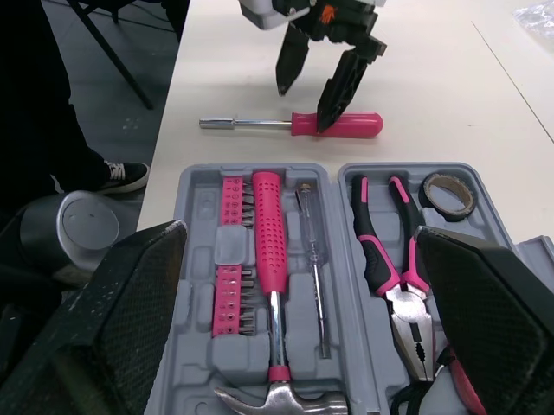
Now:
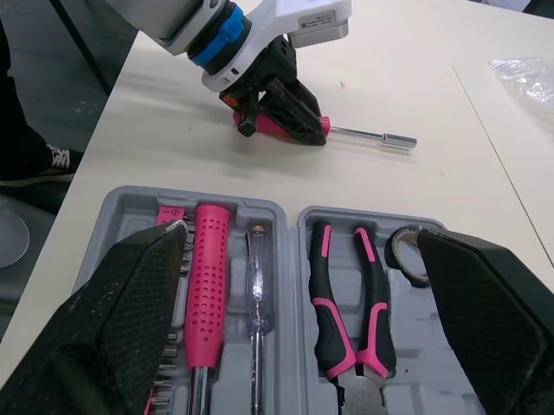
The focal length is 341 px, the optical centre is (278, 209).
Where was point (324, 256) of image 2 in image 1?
[364, 202]
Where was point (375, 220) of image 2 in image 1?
[407, 169]
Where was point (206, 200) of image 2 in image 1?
[259, 168]
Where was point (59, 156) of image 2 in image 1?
[115, 169]
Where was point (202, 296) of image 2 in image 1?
[267, 240]
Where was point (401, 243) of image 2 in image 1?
[432, 186]
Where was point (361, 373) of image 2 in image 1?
[406, 289]
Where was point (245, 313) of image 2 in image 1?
[303, 253]
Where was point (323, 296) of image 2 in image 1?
[367, 233]
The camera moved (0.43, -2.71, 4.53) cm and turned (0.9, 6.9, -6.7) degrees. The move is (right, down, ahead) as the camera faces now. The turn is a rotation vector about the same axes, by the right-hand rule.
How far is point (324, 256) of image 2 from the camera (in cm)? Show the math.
In image 1: (364, 202)
Lens distortion: small
Without the rotation = (364, 202) rotated by (-0.9, -6.9, 6.7) degrees = (321, 215)
Shift in y = 215 - 256 = -41 px
Pixels from centre = 215 - 209 = 6 px
Depth = (focal length * move down - pixels from centre * move ahead) / shift = (341 * (-2.71) - 6 * 4.53) / (-41) = (-924.11 - 27.18) / (-41) = -951.29 / (-41) = 23.2 cm
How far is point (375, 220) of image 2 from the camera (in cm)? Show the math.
In image 1: (407, 169)
Lens distortion: small
Without the rotation = (407, 169) rotated by (-0.9, -6.9, 6.7) degrees = (365, 188)
Shift in y = 188 - 220 = -32 px
Pixels from centre = 188 - 209 = -21 px
Depth = (focal length * move down - pixels from centre * move ahead) / shift = (341 * (-2.71) - (-21) * 4.53) / (-32) = (-924.11 - (-95.13)) / (-32) = -828.98 / (-32) = 25.9 cm
